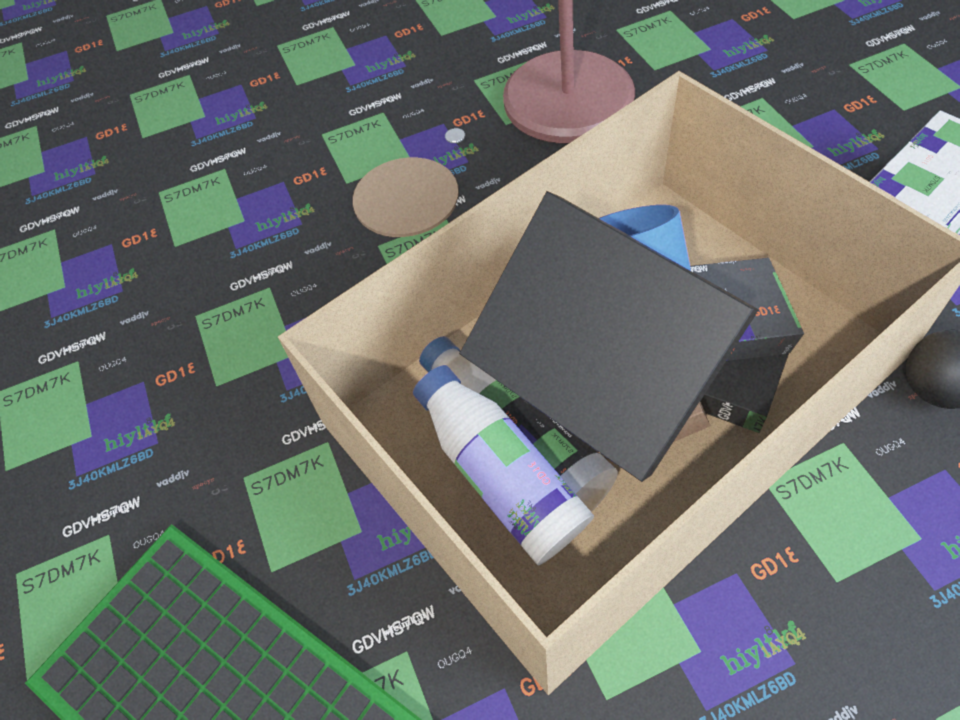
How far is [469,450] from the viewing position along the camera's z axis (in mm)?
477

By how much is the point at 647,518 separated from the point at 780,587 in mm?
95

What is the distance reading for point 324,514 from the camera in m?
0.568

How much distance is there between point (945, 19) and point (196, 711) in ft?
3.086

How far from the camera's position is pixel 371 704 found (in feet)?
1.577

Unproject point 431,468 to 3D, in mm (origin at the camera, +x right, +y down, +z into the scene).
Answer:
(-36, 81, 578)

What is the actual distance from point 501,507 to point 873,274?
339 millimetres

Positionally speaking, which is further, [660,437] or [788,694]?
[788,694]

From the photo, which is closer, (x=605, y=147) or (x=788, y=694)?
(x=788, y=694)

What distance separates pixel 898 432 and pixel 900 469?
30mm

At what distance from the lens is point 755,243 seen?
2.179ft

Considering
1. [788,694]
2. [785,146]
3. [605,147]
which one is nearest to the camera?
[788,694]

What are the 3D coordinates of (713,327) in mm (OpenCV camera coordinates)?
(129, -18, 431)

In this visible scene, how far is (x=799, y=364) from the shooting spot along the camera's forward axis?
60.0 centimetres

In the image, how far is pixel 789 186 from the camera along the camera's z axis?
23.45 inches

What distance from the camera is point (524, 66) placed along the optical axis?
2.635 ft

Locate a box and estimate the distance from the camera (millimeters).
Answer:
(605, 334), 459 millimeters

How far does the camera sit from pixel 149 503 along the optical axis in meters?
0.584
